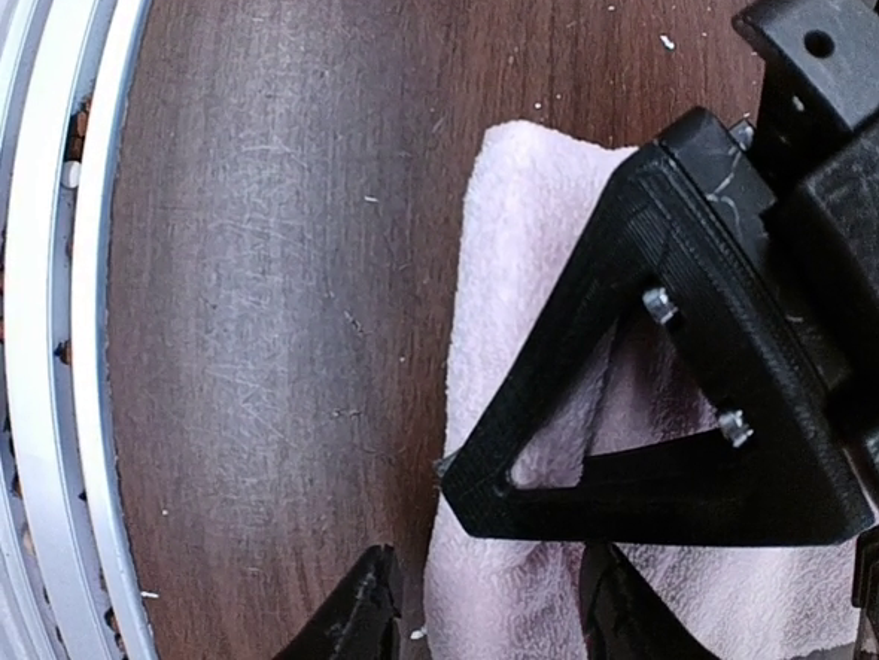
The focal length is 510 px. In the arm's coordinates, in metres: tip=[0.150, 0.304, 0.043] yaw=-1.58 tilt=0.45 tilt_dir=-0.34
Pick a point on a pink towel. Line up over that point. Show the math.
Pink towel: at (498, 596)
Where the gripper would land: (472, 509)
Error right in the image: about 0.004 m
Error up in the image: about -0.018 m
Image right, in the arm's axes = (cos(yaw), sin(yaw)) = (cos(-1.58), sin(-1.58)) = (-0.009, -1.000)
Image up, in the arm's axes = (-sin(yaw), cos(yaw)) = (1.000, -0.009)
Move = error right * image right + error up * image up = 0.004 * (-0.009, -1.000) + (-0.018) * (1.000, -0.009) = (-0.018, -0.004) m
Goal = tip + move = (0.150, 0.304) + (-0.018, -0.004) = (0.132, 0.300) m
Length of the move = sqrt((-0.018)^2 + (-0.004)^2) = 0.018 m
Lined up before moving (within 0.02 m)? 0.018 < 0.02, so yes
